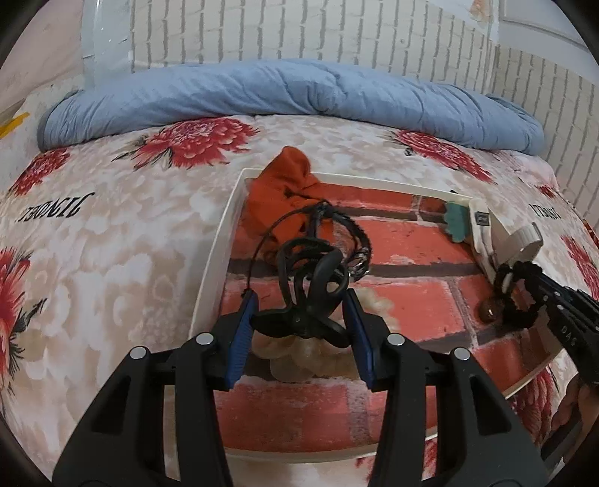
Would you say the shallow tray located at [215, 270] lies more than 10 cm from where the camera is?
Answer:
yes
Pick the farther one: the point at [436, 363] or the rolled blue quilt located at [299, 97].
Answer:
rolled blue quilt located at [299, 97]
What's the z-distance of the brown round pendant located at [486, 313] from the camera, in cm? Digits only.
Answer:
15.4
Distance from the orange pouch located at [284, 187] to the shallow tray located at [215, 270], in cm? Digits only.
Answer:
8.8
What's the depth of the point at [167, 359] in this frame, in cm? Digits only.
Answer:
6.6
Estimate the distance that separates the brown round pendant located at [486, 313] and the cream scrunchie located at [299, 362]. (Unit: cm) Digits only.
Answer:
17.9
